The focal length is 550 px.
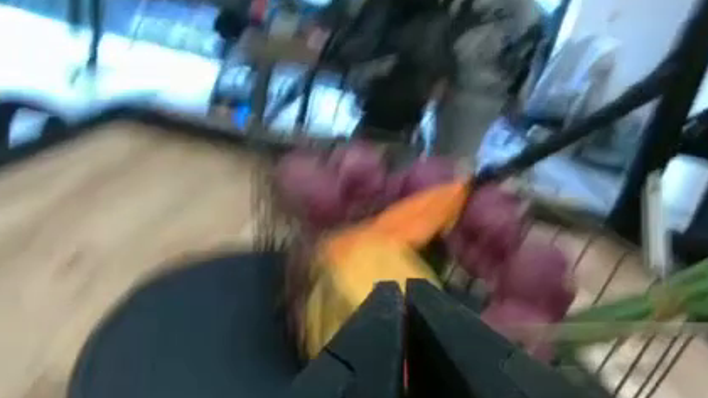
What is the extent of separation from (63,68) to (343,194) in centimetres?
429.8

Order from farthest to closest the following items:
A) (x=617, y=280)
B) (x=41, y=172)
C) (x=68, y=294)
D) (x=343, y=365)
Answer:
(x=617, y=280), (x=41, y=172), (x=68, y=294), (x=343, y=365)

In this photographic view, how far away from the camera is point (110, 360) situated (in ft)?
1.094

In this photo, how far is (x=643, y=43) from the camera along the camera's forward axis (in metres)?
3.726

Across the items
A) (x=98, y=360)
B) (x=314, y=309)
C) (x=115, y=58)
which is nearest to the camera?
(x=314, y=309)

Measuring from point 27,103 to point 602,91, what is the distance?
3.657 m

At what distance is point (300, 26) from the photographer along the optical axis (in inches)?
83.17

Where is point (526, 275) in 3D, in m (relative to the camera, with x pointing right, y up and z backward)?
(0.102, -0.045, -0.321)

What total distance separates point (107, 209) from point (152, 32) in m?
3.649

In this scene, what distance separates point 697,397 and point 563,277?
0.751ft

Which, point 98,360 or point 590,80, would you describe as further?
point 590,80

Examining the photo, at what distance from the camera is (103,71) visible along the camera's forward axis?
392.7 cm

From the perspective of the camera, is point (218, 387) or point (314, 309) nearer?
point (314, 309)

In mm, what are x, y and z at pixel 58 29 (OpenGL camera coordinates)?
(-2125, 1216, -3904)

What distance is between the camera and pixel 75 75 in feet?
13.101

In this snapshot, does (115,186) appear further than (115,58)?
No

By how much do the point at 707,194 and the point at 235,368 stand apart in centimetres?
347.9

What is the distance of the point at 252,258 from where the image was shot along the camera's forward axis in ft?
1.618

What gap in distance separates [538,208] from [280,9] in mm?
1694

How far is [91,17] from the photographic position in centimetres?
382.4

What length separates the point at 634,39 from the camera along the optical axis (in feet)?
12.213

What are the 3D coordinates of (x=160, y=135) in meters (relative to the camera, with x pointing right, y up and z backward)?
(-0.268, 0.088, -0.758)

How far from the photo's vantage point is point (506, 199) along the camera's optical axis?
0.375 metres
